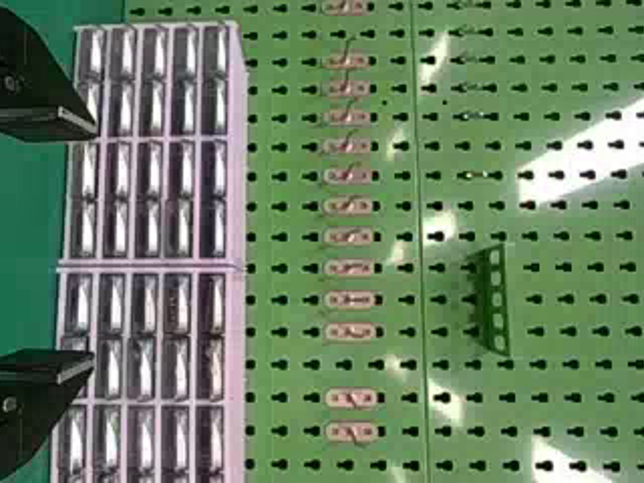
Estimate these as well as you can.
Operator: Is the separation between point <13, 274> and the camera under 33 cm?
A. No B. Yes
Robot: A. No
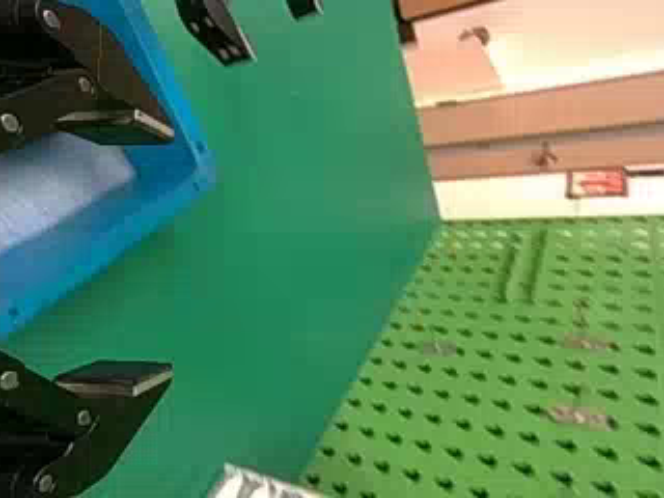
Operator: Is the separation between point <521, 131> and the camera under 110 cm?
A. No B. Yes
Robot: A. No
